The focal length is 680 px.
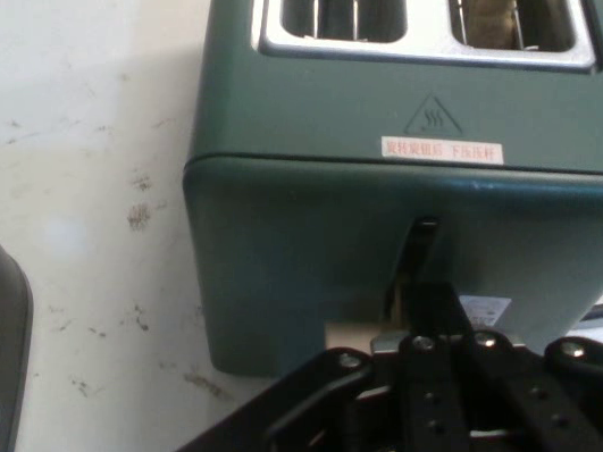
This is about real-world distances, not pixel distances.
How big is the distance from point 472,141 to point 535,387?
0.072 metres

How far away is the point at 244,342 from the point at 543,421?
0.528 ft

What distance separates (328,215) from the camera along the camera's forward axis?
0.571 feet

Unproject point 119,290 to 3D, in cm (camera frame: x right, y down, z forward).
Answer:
(-8.4, 3.0, 32.0)

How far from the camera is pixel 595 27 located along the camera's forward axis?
7.74 inches

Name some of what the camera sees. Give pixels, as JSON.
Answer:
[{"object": "beige lever knob", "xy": [353, 336]}]

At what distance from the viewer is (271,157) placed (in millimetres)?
168

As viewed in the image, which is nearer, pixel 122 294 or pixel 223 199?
pixel 223 199

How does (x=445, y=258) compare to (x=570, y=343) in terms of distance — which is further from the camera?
(x=445, y=258)

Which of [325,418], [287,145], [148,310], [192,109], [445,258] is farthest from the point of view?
[192,109]

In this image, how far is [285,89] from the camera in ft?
0.581

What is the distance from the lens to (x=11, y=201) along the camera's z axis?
1.123ft

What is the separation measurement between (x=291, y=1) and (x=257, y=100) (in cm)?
4.2

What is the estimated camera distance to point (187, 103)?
380mm

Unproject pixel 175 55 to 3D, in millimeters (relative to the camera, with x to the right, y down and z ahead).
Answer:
(-73, -99, 398)

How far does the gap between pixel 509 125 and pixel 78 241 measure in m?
0.228

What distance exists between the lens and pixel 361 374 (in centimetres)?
13.4

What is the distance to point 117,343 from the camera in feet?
1.007
